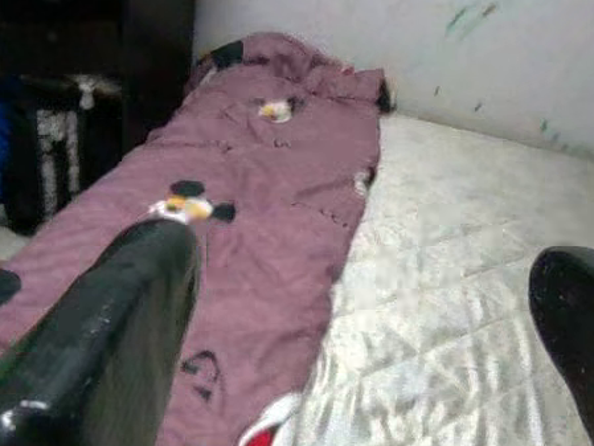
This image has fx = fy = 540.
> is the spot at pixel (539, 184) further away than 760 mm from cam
Yes.
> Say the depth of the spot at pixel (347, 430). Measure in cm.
Roughly 53.2 cm.
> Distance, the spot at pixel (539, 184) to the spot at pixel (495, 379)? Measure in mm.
Roughly 668 mm.
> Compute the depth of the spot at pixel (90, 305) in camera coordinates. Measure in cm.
Roughly 6.8 cm.
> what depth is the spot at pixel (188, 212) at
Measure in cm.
Roughly 79.3 cm.
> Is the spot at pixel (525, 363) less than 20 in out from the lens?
No.
